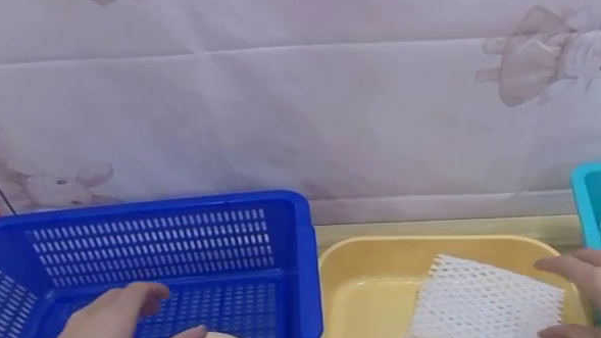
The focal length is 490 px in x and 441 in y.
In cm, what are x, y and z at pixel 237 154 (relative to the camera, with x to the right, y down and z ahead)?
(-7.0, -1.6, 57.2)

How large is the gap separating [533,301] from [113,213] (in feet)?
1.419

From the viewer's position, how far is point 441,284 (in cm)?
43.8

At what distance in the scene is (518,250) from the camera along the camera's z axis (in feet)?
1.654

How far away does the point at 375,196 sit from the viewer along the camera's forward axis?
599mm

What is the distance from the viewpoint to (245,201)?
51.8 cm

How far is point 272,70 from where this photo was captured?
1.673 ft

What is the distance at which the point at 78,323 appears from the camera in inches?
11.82

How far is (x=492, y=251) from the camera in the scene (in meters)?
0.509

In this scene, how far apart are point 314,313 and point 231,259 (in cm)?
20.1

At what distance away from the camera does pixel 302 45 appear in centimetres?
49.6

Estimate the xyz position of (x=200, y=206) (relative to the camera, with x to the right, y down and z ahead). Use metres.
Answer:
(-0.104, 0.045, 0.524)

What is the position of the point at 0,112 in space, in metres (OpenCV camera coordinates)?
(-0.301, -0.060, 0.540)

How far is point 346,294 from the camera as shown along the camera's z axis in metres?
0.501
